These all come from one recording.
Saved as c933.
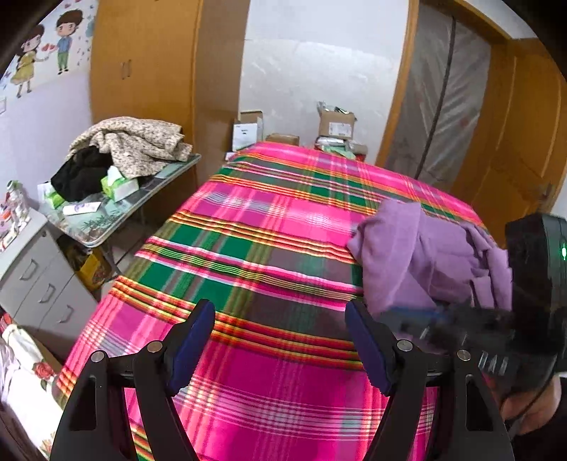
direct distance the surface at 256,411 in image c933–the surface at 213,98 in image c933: 1207mm
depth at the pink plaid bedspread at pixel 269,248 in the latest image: 288mm
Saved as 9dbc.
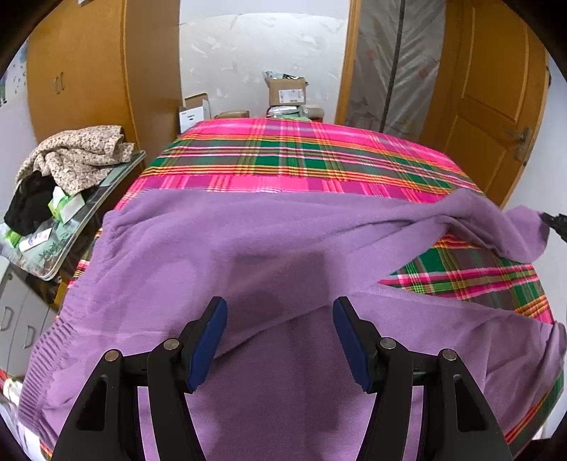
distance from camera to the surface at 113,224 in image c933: 462mm
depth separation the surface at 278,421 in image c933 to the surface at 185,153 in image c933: 588mm
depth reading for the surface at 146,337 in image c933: 174mm
